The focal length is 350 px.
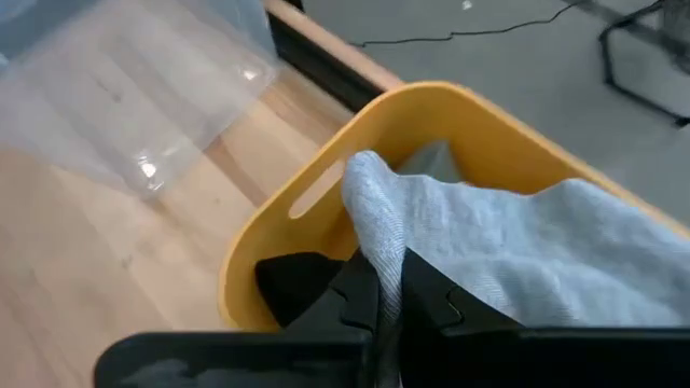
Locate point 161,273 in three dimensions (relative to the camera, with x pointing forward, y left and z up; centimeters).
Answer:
(22.3, 12.2, -5.1)

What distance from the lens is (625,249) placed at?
0.129 metres

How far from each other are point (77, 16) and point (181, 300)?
28.7 cm

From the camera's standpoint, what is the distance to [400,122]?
17.5 cm

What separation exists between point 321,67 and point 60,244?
0.724 ft

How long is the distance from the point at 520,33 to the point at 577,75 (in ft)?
0.811

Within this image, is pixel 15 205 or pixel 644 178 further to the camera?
pixel 644 178

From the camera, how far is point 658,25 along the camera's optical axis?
119.2 cm

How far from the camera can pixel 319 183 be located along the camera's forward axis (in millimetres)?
165

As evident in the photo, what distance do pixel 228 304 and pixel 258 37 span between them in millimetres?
178

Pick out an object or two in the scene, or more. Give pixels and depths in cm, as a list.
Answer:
- grey cloth (507, 248): 13.9 cm
- black cloth (291, 274): 15.0 cm

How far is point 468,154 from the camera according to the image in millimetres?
178

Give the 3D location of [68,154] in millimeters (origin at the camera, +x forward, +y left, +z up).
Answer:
(263, 216, 30)

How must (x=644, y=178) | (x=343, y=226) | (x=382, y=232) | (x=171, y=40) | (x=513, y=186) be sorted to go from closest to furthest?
(x=382, y=232) < (x=513, y=186) < (x=343, y=226) < (x=171, y=40) < (x=644, y=178)

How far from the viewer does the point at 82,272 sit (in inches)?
9.00

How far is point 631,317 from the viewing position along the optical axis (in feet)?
0.388

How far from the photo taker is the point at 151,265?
0.226 m

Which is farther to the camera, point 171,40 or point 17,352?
point 171,40
